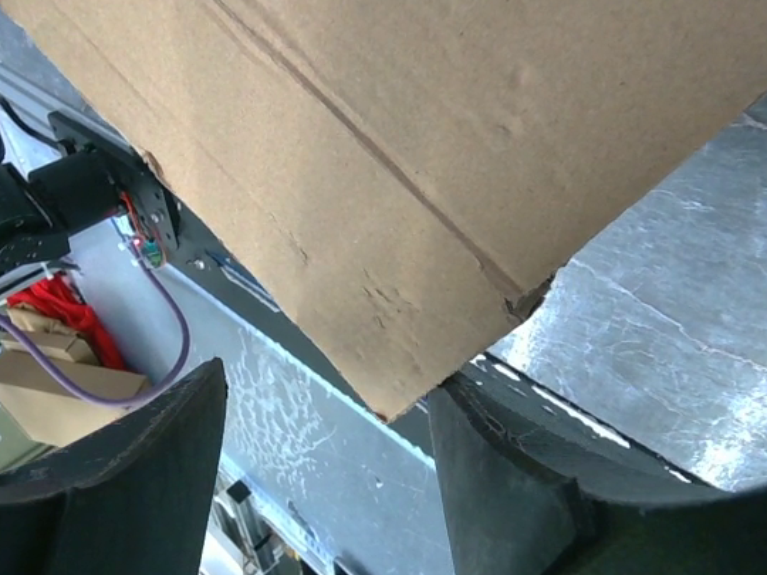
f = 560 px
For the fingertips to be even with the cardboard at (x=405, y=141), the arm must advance 0.008 m.
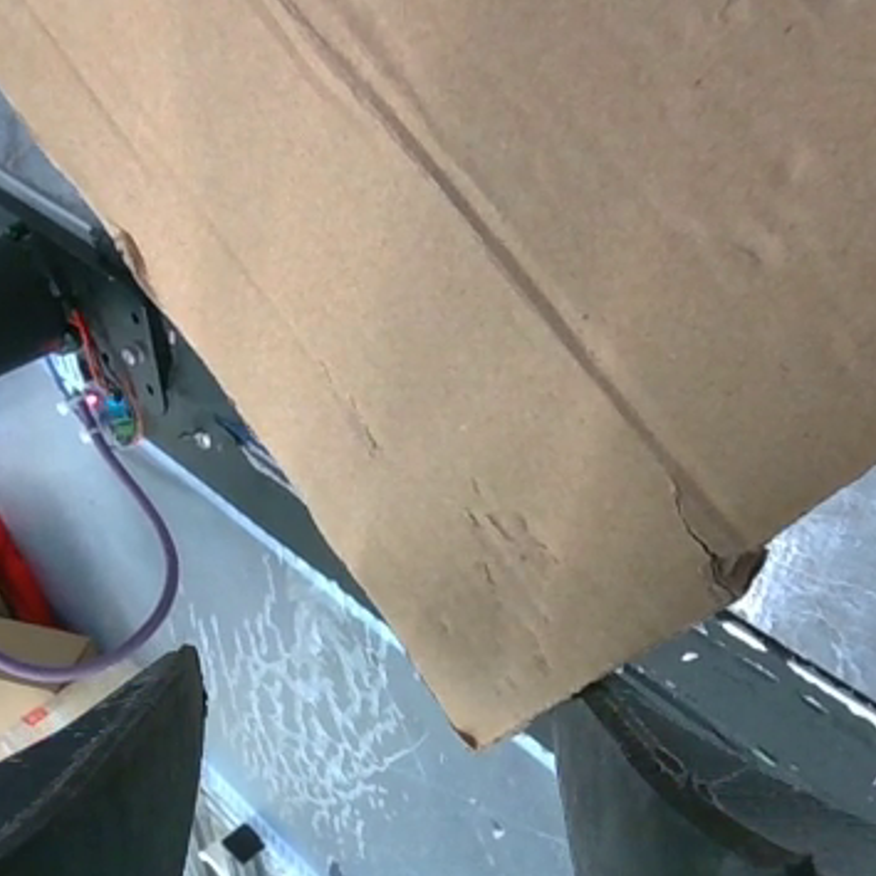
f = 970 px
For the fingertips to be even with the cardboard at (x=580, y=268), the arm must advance 0.009 m.
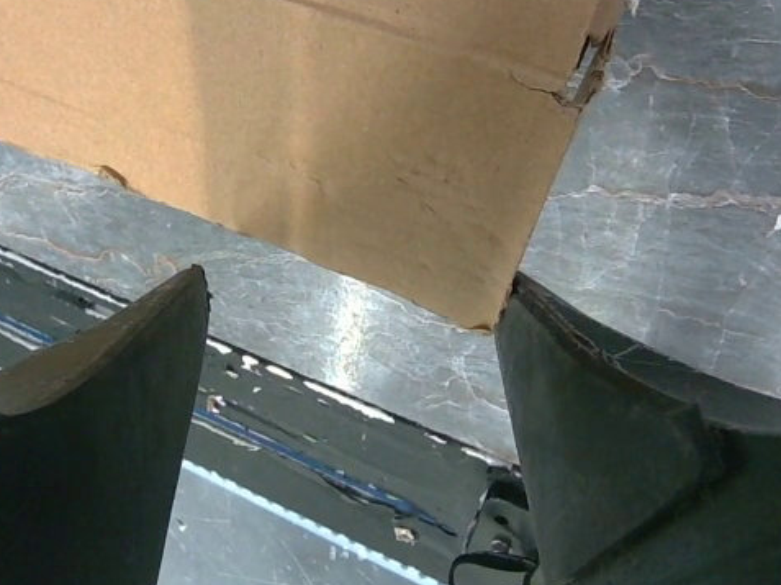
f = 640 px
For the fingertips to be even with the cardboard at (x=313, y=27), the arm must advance 0.022 m.
